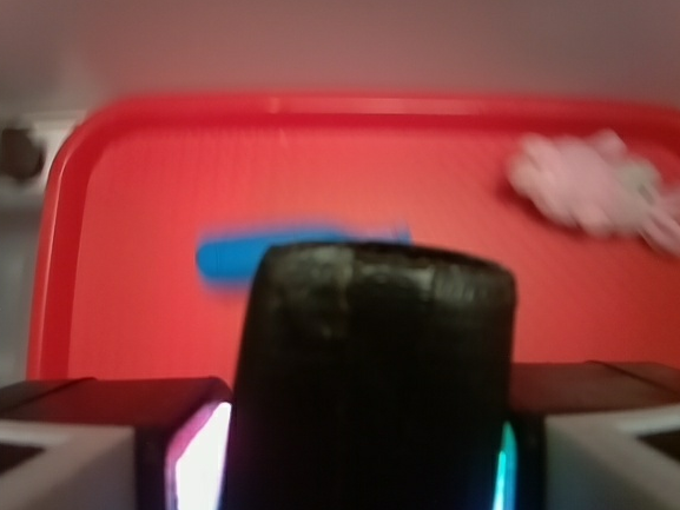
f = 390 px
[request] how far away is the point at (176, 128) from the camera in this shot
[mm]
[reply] I'd estimate 235mm.
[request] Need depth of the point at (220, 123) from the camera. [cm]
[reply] The camera is 23.5cm from the point at (220, 123).
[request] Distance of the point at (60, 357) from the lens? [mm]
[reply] Estimated at 215mm.
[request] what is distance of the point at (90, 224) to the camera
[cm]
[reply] Roughly 22.7cm from the viewpoint.
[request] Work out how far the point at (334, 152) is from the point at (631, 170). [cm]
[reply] Just about 16.0cm.
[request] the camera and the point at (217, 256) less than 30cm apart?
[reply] yes
